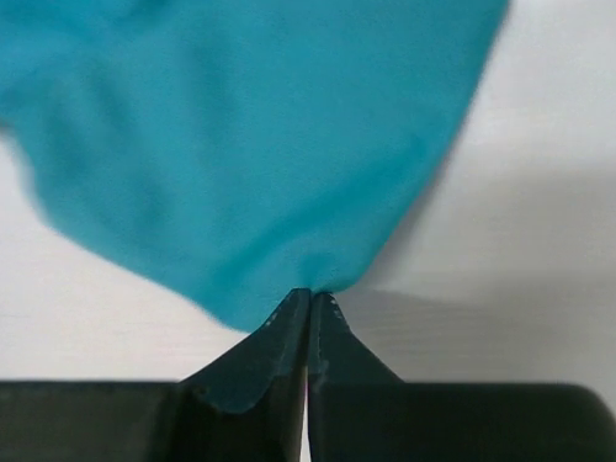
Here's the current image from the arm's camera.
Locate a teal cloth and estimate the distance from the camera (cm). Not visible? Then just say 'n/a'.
(x=244, y=122), 16.0 centimeters

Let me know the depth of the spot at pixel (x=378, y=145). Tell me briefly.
About 14.5 centimeters from the camera.

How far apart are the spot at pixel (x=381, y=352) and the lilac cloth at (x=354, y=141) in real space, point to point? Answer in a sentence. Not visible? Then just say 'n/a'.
n/a

